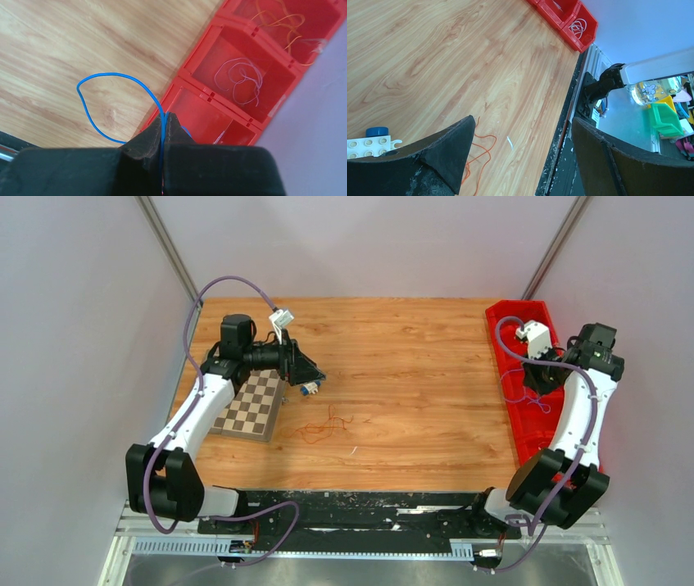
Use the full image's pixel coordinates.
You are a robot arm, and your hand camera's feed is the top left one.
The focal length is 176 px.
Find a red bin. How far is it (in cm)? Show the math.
Location: (196, 53)
Edge pixels: (199, 41), (286, 98)
Span in the image = √((286 - 199)² + (98 - 41)²) = 104 px
True span ≈ 18.3 cm
Distance = focal length × true span / span in the image = 176 × 18.3 / 104 = 31.0 cm
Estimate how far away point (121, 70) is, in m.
0.33
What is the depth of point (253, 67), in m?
0.37
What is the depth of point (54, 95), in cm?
31.5
